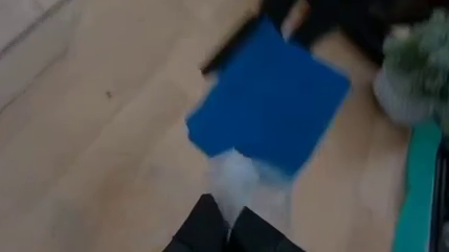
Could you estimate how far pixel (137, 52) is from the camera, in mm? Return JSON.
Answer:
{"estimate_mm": 327}
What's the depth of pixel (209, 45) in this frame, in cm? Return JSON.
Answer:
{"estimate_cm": 38.3}
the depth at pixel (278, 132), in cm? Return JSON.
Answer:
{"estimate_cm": 13.5}
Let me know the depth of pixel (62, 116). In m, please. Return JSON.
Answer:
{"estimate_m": 0.259}
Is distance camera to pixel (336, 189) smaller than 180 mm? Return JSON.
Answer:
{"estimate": false}
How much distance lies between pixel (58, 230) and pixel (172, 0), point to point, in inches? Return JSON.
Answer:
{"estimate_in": 10.8}
